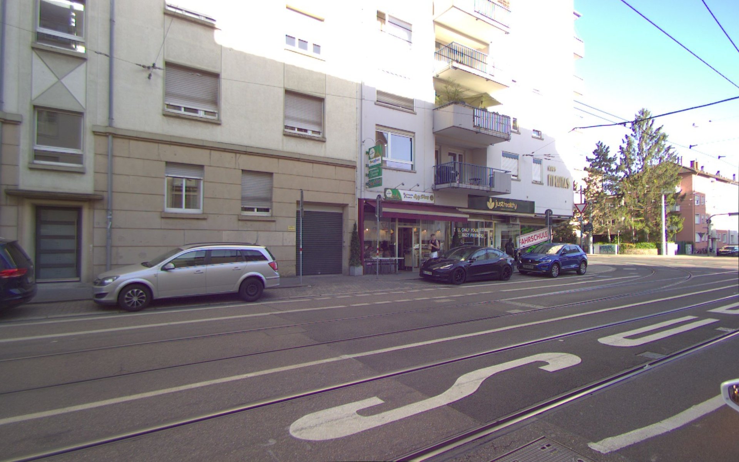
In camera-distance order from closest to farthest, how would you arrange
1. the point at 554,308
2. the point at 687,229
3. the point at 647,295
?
the point at 554,308
the point at 647,295
the point at 687,229

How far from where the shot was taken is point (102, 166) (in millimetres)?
11622

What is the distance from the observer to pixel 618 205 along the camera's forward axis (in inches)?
2565

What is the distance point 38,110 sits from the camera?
503 inches

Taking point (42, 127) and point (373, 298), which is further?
point (42, 127)

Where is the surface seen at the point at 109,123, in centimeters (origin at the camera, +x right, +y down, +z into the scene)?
(-813, -330, 1175)

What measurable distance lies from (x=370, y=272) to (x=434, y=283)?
3.36 meters

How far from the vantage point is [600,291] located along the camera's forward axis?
11.0m

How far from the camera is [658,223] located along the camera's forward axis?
52.6m

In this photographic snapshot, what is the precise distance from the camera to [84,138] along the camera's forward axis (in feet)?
37.4

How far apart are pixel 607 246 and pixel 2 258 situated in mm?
64025

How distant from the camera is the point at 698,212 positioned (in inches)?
2372

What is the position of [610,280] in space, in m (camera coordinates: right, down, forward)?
(8.75, 1.64, 13.91)

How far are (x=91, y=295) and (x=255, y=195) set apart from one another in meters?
6.72

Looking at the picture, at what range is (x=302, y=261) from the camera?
1564 cm

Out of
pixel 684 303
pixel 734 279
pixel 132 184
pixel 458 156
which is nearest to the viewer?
pixel 684 303

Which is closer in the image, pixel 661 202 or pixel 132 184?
pixel 132 184

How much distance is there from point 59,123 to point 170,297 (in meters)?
8.49

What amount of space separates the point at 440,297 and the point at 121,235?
32.8 feet

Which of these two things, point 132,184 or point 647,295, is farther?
point 132,184

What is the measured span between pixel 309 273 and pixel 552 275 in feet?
35.3

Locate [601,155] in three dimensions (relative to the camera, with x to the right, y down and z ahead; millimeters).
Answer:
(34582, -11347, 57306)

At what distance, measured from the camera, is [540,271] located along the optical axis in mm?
18794
